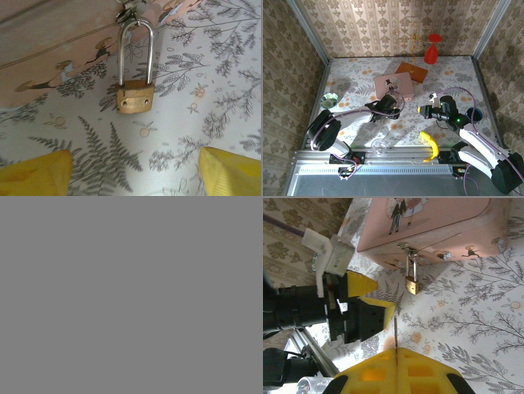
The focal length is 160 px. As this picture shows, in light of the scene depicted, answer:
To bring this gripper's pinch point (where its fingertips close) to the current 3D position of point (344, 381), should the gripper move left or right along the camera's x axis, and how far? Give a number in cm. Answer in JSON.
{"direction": "left", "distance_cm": 2.0}

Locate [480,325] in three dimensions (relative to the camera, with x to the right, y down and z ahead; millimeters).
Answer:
(113, 39, 208)

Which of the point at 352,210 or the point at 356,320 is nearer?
the point at 356,320

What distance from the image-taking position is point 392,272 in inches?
14.15

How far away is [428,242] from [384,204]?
14.6 cm

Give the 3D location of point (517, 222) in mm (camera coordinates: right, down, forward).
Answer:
(168, -100, 216)

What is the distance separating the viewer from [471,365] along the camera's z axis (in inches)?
7.86

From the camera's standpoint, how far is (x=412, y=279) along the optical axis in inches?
11.10

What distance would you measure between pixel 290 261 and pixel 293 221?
0.157m

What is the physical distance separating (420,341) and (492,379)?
106 mm

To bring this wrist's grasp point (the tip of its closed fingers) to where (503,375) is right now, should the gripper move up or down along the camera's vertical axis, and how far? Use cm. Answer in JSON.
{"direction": "down", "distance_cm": 5.4}

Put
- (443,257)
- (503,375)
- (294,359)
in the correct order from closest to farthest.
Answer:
(503,375)
(443,257)
(294,359)

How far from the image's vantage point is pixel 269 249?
597 mm

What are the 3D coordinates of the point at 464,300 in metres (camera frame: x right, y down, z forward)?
(0.102, 0.007, 0.232)

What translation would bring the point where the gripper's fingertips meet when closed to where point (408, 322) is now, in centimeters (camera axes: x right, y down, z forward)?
(2.3, 1.3, 19.3)

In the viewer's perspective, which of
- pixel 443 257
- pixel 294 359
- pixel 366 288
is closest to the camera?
pixel 443 257

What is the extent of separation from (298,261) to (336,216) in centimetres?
27.0

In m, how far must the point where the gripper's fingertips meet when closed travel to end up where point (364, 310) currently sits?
0.112

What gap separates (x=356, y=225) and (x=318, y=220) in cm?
23.8

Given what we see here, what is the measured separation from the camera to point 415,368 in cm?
7.1

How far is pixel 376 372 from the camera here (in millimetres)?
72

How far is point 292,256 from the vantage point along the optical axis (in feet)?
2.134

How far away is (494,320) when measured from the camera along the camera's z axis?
0.651 ft

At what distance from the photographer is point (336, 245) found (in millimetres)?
180

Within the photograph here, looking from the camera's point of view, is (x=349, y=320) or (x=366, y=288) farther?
(x=366, y=288)

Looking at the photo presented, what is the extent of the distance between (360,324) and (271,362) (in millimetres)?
325

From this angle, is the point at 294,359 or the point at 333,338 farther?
the point at 294,359
